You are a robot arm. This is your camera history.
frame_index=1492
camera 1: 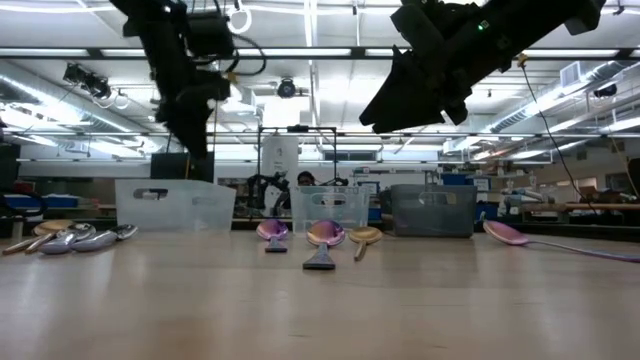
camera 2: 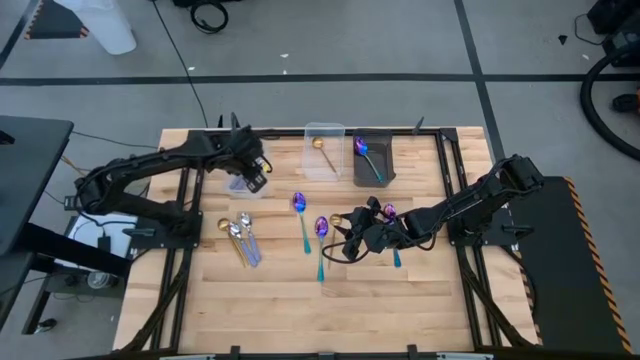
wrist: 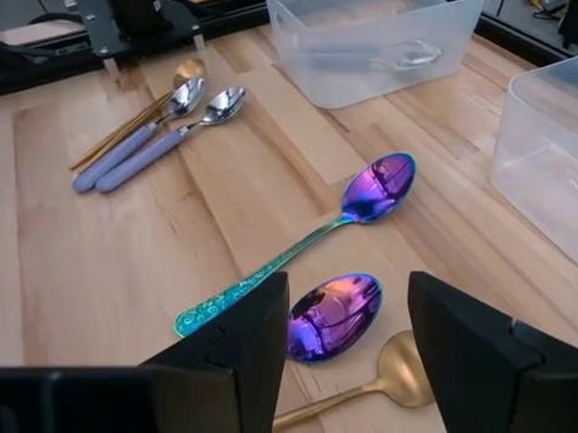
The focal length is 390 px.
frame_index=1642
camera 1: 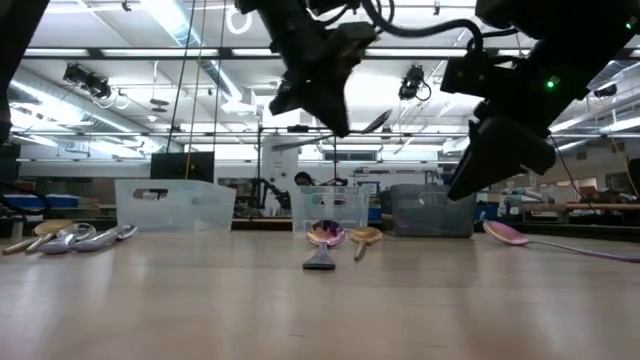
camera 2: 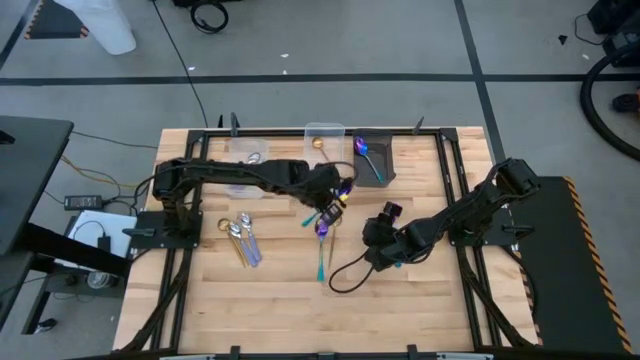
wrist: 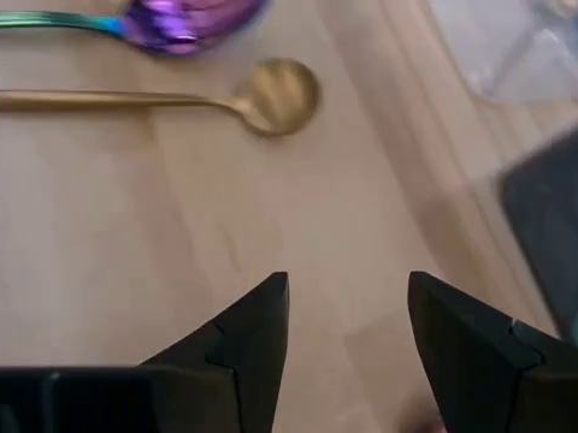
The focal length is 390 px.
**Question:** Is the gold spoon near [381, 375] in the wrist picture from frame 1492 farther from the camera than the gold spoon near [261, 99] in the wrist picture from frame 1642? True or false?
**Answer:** true

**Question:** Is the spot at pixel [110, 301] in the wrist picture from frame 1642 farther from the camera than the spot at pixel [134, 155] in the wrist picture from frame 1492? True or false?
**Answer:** false

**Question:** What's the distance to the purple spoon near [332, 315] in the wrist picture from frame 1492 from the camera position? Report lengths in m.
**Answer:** 0.216 metres

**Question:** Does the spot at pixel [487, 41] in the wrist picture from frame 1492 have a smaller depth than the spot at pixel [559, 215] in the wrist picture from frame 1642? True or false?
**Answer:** false

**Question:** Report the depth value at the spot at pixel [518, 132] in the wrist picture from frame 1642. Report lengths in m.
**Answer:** 0.256 metres

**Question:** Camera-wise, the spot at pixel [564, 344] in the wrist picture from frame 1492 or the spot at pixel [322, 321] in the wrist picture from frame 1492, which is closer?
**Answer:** the spot at pixel [564, 344] in the wrist picture from frame 1492

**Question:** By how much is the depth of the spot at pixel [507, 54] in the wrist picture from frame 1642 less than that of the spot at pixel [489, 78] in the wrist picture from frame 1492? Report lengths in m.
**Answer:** 0.121 metres

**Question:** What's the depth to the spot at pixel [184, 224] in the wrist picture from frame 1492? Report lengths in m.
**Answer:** 0.305 metres

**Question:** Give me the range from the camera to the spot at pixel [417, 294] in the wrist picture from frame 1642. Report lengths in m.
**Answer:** 0.098 metres

